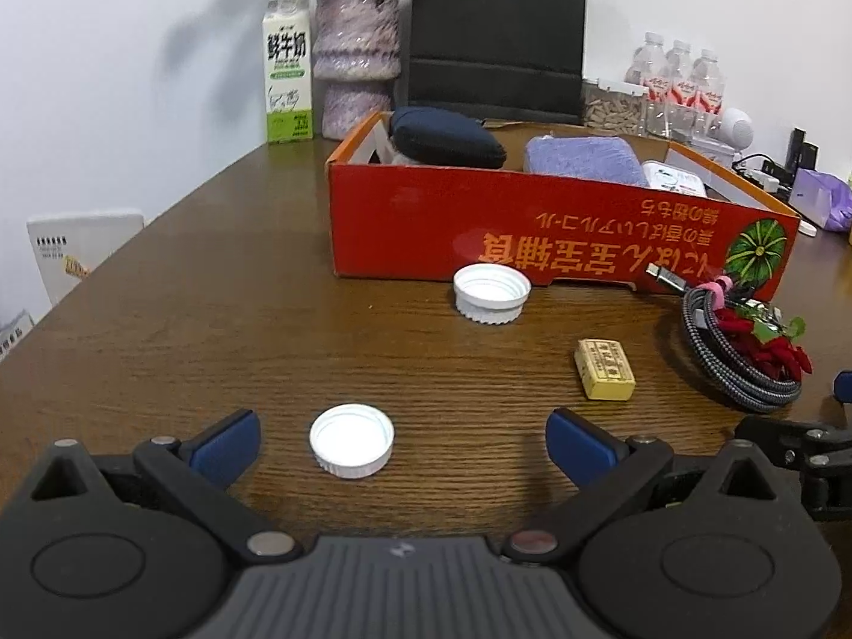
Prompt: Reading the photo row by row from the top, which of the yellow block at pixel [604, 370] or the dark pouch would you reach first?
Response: the dark pouch

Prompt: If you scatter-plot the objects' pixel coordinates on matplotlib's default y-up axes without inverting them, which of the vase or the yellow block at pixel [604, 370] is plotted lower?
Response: the vase

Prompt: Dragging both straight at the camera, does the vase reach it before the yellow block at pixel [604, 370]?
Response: no

